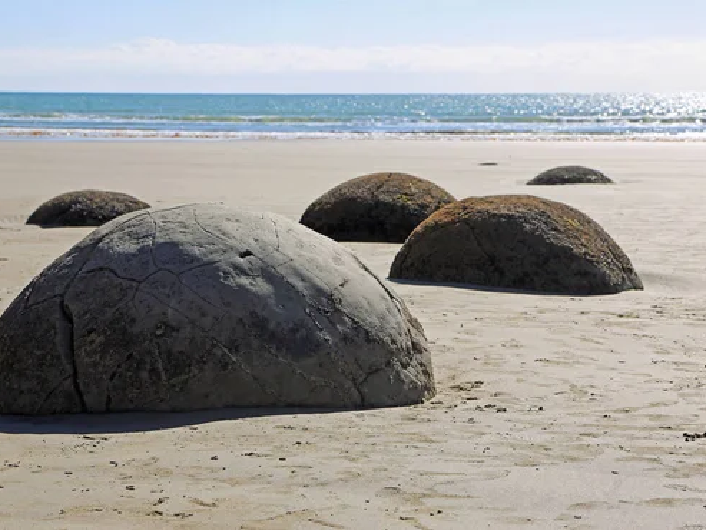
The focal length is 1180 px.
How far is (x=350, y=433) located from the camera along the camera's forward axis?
506 cm

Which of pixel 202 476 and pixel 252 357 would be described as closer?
pixel 202 476

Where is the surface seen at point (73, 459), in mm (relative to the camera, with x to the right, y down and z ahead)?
(-1117, 777, 4700)

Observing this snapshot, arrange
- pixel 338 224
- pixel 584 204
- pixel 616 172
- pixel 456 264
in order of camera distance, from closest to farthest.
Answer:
1. pixel 456 264
2. pixel 338 224
3. pixel 584 204
4. pixel 616 172

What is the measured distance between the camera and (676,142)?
41.8 m

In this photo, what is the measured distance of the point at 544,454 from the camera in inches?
186

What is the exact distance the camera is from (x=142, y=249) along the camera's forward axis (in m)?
5.61

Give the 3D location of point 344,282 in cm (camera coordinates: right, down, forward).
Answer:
(-4, 9, 574)

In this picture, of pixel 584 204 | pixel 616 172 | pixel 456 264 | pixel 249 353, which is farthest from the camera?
pixel 616 172

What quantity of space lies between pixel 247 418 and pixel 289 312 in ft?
1.78

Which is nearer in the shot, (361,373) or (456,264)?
(361,373)

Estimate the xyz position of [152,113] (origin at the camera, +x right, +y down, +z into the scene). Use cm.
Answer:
(-1331, -1003, 7798)

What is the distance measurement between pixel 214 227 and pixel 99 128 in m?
49.6

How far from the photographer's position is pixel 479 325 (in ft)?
25.7

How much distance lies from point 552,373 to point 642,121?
199ft

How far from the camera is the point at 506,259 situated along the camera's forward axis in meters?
9.50

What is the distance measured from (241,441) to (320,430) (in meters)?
0.38

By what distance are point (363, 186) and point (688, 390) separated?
7263mm

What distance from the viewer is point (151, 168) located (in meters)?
25.4

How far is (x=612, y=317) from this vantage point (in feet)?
27.0

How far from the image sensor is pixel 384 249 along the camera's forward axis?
12018 mm

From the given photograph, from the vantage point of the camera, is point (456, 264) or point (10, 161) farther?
point (10, 161)

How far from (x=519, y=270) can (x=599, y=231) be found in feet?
2.76
